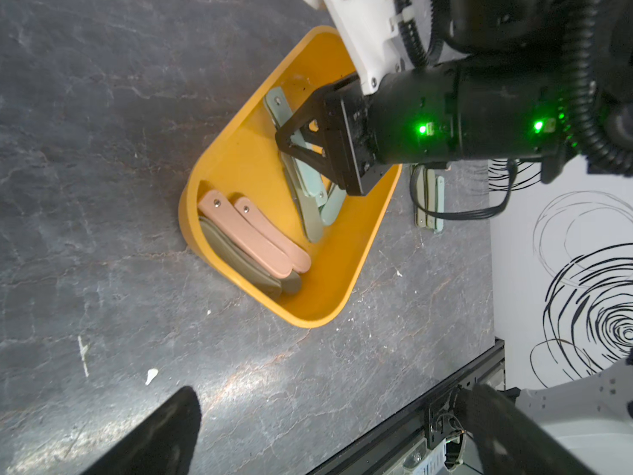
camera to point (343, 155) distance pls 19.3 cm
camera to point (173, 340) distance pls 23.1 cm
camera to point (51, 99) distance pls 19.2 cm
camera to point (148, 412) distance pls 21.8 cm
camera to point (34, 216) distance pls 18.5 cm
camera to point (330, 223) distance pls 32.8 cm
